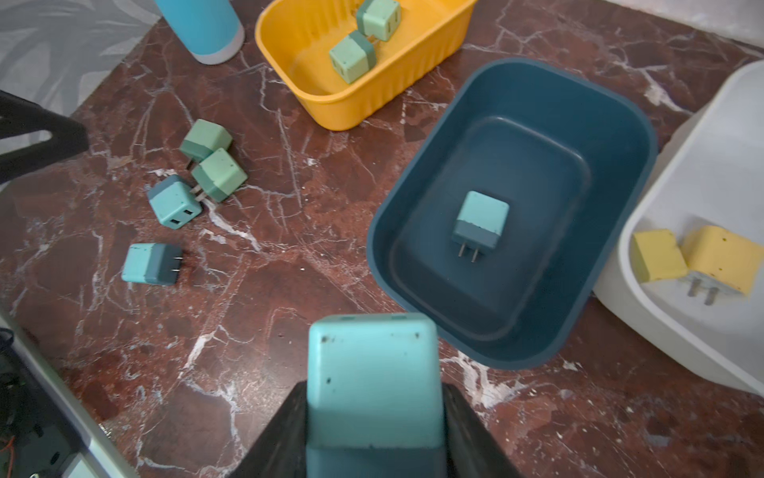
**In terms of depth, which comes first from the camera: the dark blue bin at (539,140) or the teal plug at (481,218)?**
The teal plug.

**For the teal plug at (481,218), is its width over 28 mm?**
Yes.

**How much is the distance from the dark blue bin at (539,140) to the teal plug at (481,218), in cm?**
Approx. 12.1 cm.

